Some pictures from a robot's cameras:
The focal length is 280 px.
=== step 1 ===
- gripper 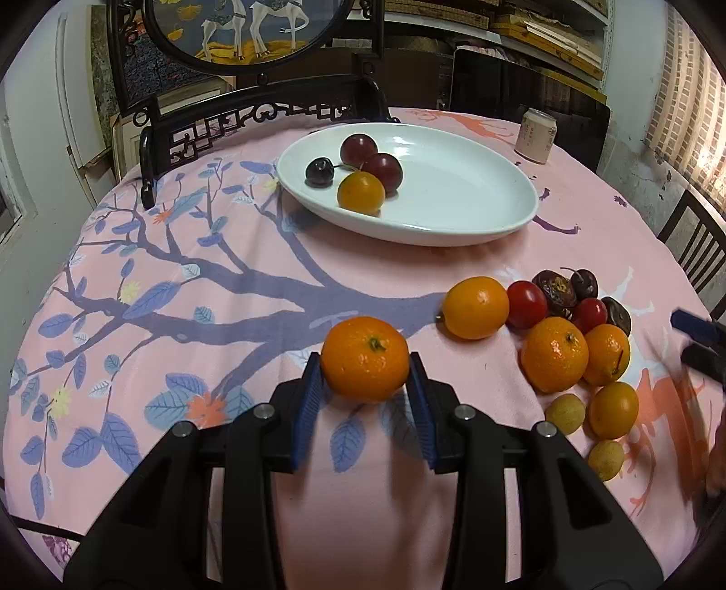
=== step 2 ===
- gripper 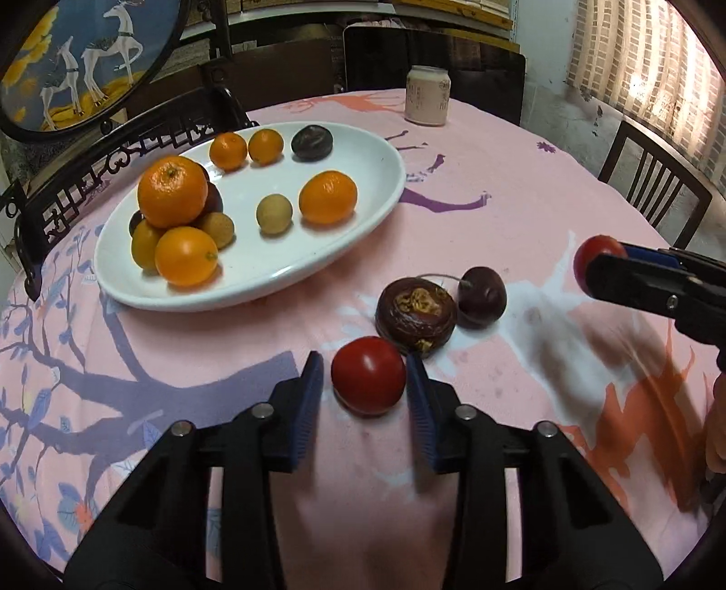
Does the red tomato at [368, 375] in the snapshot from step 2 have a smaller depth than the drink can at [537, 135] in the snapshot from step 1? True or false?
True
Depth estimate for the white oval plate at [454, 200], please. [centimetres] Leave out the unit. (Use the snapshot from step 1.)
25
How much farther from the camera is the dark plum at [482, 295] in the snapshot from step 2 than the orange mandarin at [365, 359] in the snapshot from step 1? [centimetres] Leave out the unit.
3
